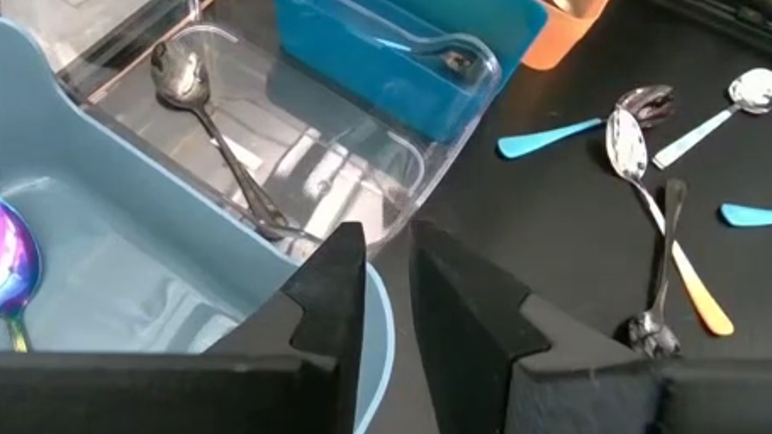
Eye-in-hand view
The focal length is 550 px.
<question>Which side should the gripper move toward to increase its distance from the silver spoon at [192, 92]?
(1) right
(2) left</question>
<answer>(1)</answer>
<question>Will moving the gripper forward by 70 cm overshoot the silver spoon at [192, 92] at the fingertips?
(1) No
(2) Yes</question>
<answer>(2)</answer>
